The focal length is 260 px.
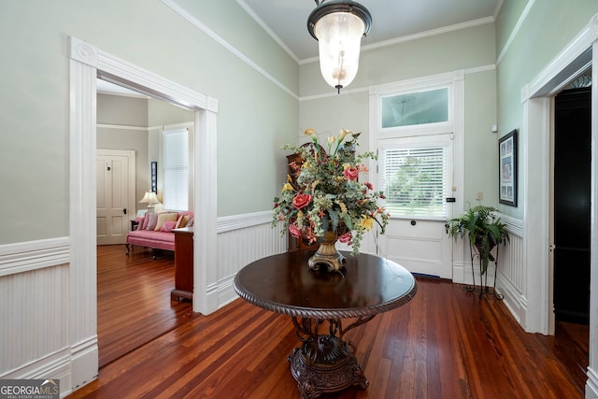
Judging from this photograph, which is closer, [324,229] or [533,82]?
[324,229]

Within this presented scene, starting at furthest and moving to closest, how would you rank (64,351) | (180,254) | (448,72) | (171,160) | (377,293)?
1. (171,160)
2. (448,72)
3. (180,254)
4. (64,351)
5. (377,293)

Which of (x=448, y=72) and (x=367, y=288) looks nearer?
(x=367, y=288)

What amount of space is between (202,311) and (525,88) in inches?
156

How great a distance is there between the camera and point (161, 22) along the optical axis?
233 centimetres

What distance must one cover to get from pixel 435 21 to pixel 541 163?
8.29ft

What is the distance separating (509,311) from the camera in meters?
2.88

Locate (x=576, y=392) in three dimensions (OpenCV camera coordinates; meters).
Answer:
(1.82, 1.26, 1.73)

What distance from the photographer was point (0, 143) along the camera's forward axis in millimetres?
1463

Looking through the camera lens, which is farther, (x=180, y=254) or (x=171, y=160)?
(x=171, y=160)

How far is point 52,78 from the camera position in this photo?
5.44ft

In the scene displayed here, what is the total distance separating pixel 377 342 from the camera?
7.61ft

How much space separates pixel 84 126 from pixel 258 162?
6.87 ft

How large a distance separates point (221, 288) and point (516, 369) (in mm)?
2746

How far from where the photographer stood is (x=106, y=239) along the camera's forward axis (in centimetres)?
653

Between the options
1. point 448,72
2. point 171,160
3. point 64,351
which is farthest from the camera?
point 171,160

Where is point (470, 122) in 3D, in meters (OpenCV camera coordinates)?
(2.42, -1.08, 3.72)

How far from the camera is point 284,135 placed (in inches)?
171

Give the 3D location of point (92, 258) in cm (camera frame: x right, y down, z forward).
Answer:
(-147, 42, 188)

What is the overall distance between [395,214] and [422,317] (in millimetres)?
1750

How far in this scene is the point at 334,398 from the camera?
1.65 m

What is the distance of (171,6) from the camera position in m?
2.41

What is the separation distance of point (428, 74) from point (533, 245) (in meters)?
2.77
